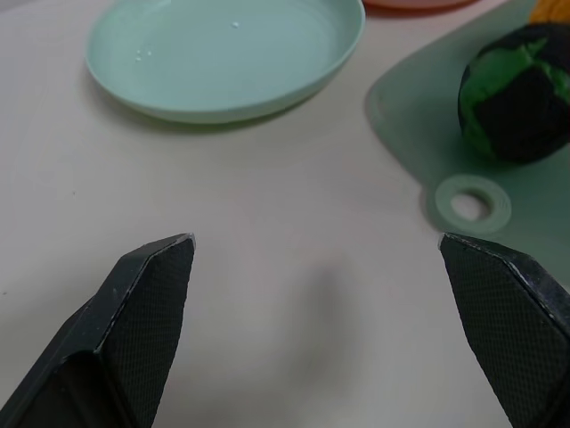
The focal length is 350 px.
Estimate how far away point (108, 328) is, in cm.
5.8
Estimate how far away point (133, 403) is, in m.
0.063
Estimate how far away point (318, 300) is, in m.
0.148
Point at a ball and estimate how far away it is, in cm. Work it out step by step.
Position in the image: (517, 92)
Edge pixels: (513, 30), (513, 162)
Apparent size = 162 - 30 = 132 px
True size ≈ 5.8 cm
Depth = focal length * true size / apparent size = 350 * 5.8 / 132 = 15.4 cm
